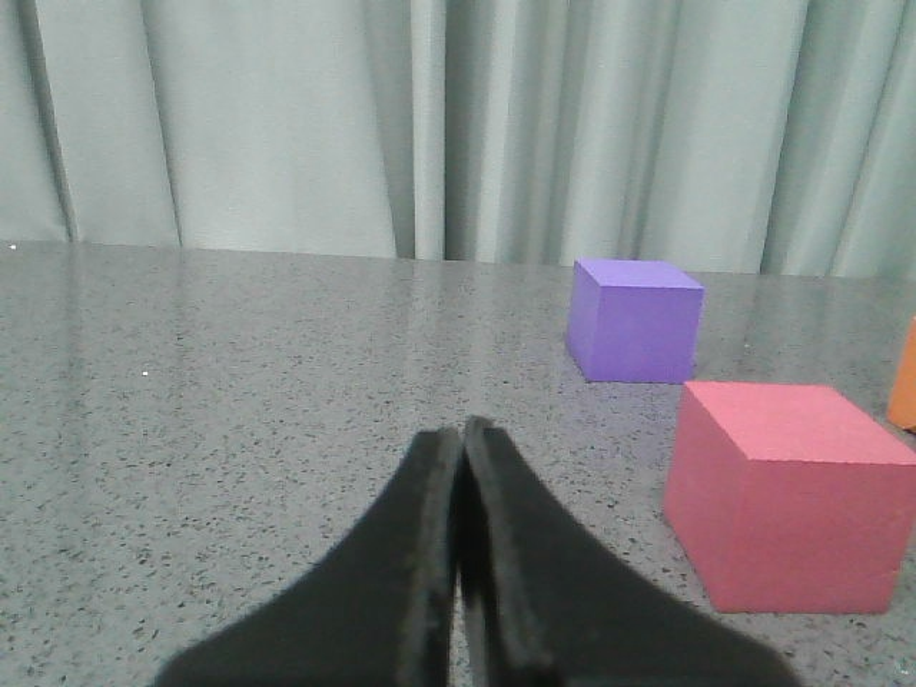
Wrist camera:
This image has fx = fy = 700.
Suppose a radar at the camera lens pinged once. Would the echo off the purple cube at [634, 308] arrive after the echo off the pink-red cube at [790, 494]?
(A) no (B) yes
B
If the camera moved only as far as the pink-red cube at [790, 494] is away, would it still fall short of the purple cube at [634, 308]?
(A) yes (B) no
A
